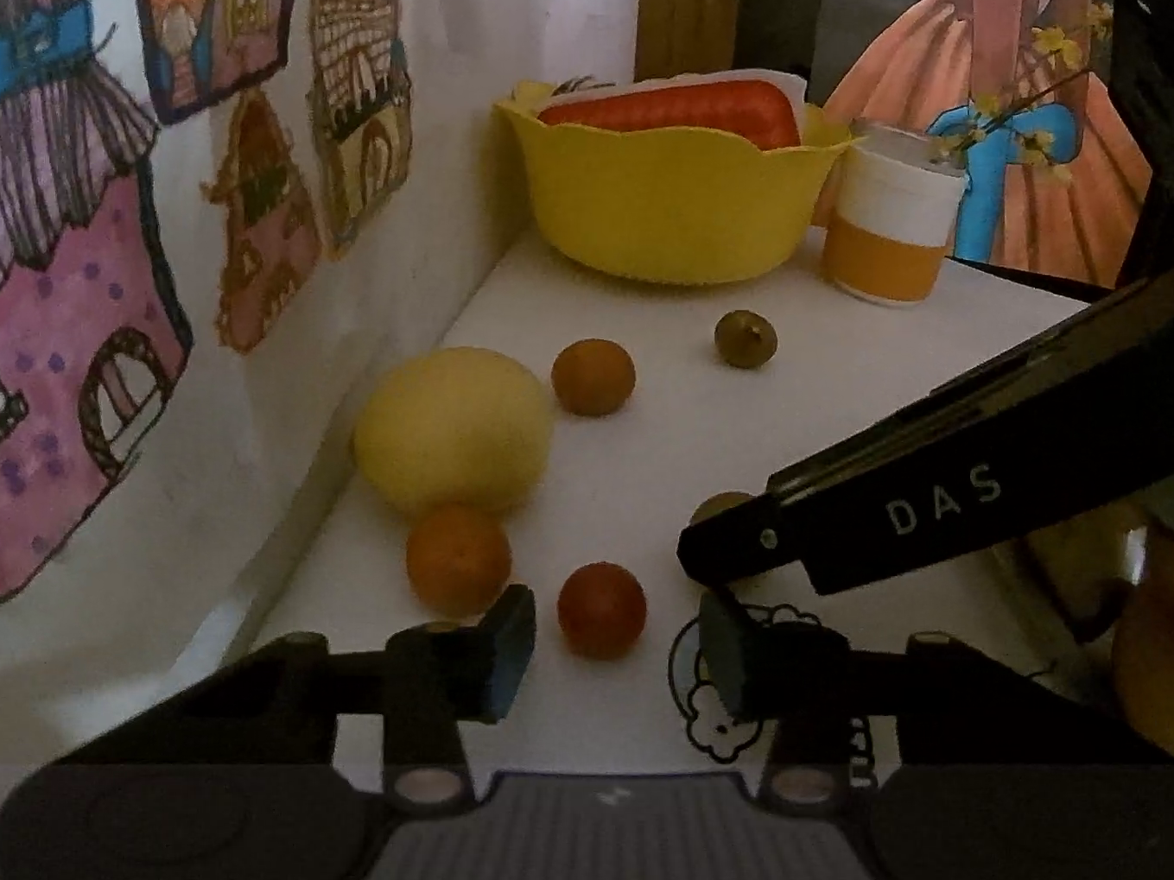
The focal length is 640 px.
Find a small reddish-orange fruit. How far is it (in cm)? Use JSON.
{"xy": [601, 610], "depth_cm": 16.3}
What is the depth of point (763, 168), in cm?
28.0
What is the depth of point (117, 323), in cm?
9.0
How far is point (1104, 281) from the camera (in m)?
0.776
